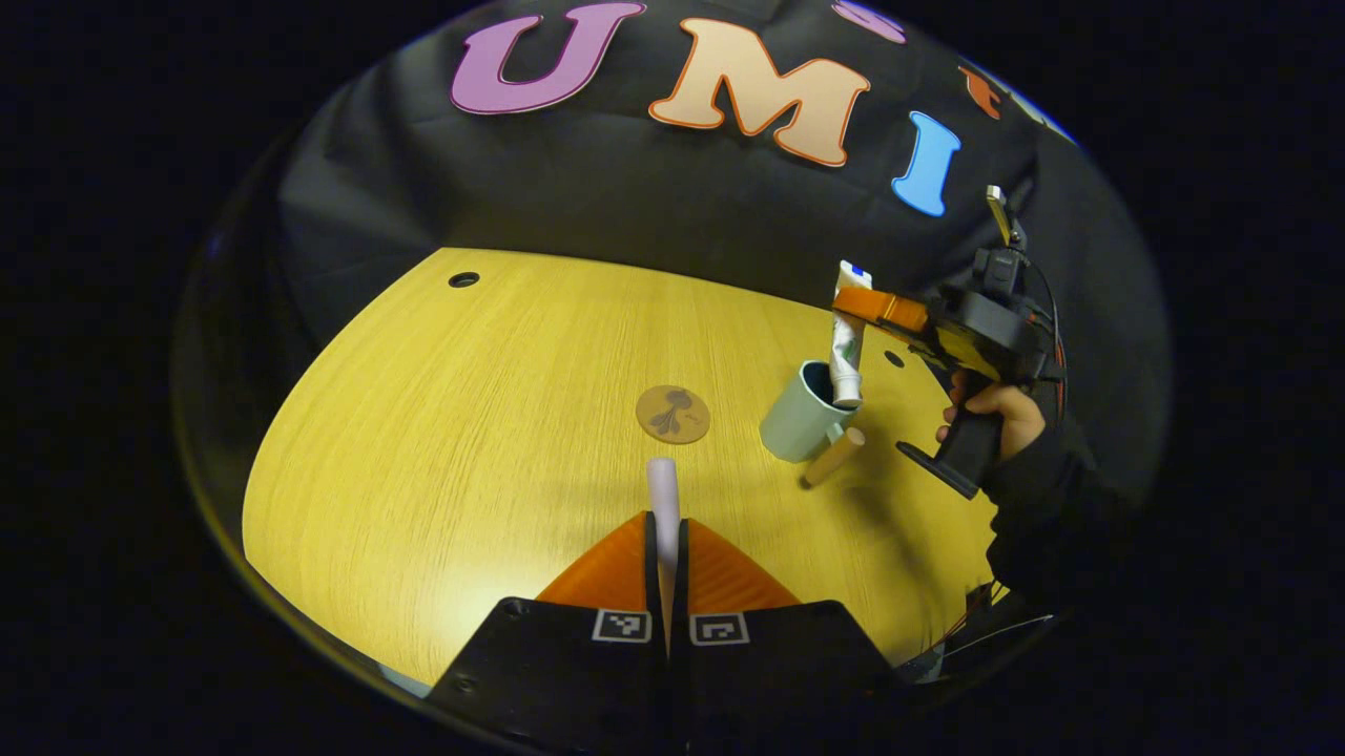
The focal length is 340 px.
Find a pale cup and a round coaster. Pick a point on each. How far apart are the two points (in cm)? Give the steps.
Pale cup: at (804, 416), depth: about 30.7 cm
Round coaster: at (674, 413), depth: about 38.0 cm
Gap in the image plane: about 12.6 cm
Depth gap = 38.0 - 30.7 = 7.3 cm
Distance = sqrt(gap in the image plane^2 + depth gap^2) = sqrt(12.6^2 + 7.3^2) = 14.6 cm
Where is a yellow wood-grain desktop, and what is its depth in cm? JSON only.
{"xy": [442, 440], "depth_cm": 27.3}
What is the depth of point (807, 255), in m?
0.573
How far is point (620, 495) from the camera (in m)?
0.288
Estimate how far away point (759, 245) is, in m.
0.563
